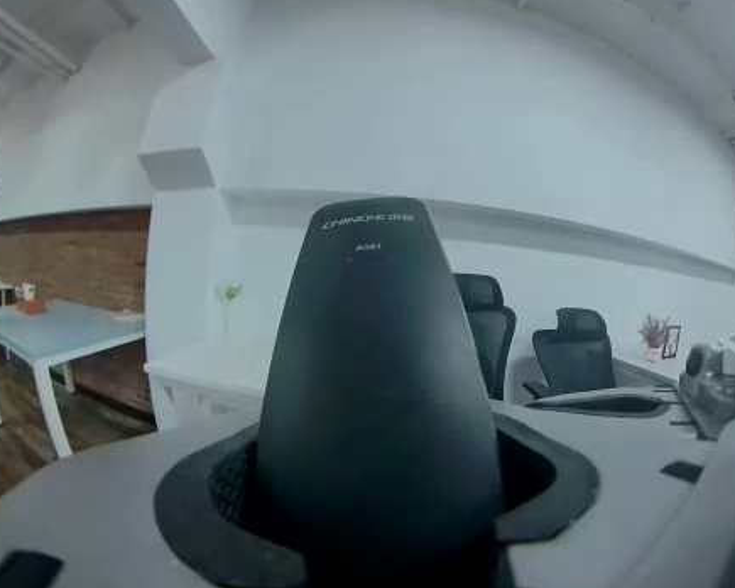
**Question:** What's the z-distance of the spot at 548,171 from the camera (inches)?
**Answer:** 40.7 inches

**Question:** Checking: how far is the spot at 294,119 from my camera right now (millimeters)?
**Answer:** 1027 millimeters

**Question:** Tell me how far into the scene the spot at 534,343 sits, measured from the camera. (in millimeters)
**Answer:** 1054 millimeters

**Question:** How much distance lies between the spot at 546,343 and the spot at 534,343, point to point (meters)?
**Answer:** 0.064 meters

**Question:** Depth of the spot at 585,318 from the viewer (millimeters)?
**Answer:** 1036 millimeters

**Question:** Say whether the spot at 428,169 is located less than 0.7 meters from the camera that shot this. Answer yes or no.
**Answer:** no

